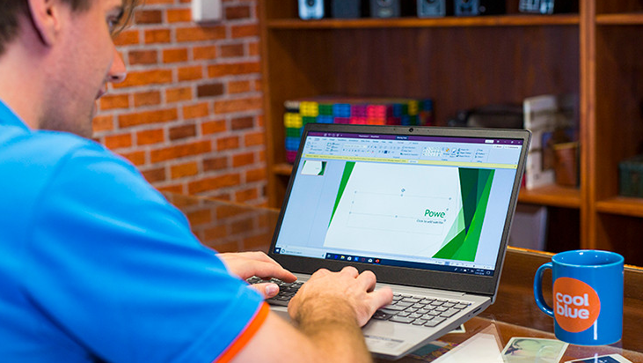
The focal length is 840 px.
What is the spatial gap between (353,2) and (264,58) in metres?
0.46

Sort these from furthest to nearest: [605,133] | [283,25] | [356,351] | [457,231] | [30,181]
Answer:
[283,25], [605,133], [457,231], [356,351], [30,181]

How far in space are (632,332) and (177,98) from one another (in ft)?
7.63

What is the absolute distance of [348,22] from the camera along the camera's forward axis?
3.16m

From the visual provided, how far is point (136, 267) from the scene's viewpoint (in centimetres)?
71

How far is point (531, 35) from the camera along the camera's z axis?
10.1 feet

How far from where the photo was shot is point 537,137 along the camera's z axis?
9.26ft

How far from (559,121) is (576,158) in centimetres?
15

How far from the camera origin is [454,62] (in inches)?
129

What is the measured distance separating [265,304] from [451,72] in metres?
2.63

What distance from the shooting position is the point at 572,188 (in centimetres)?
284

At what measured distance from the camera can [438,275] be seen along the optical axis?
1.23 meters

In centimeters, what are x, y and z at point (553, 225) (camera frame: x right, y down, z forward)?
(87, 16, 314)

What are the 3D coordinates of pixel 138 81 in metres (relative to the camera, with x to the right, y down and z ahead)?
(-0.66, -0.36, 3.04)

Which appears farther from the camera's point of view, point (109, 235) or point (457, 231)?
point (457, 231)

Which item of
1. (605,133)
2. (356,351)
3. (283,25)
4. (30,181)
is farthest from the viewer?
(283,25)

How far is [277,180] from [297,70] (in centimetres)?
46

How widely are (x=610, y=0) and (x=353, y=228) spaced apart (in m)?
1.64

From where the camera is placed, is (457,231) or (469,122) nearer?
(457,231)

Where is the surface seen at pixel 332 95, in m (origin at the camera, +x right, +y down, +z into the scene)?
(0.05, -0.37, 3.60)

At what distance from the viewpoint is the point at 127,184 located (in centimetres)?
73

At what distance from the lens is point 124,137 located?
3.03 metres
